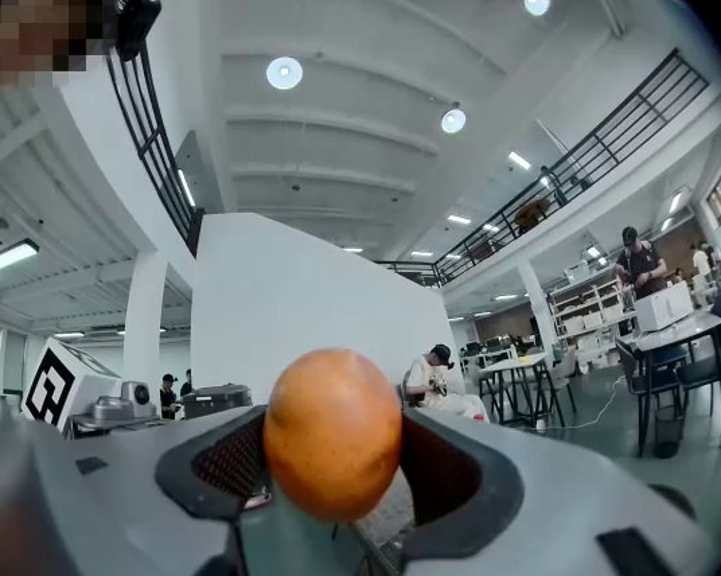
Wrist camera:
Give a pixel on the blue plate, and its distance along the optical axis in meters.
I don't see any blue plate in this image.
Is point (332, 285) nearer than 4 metres to the camera or not? (Y/N)
Y
In this picture, how far from the camera is the orange round fruit?
0.09 metres from the camera.
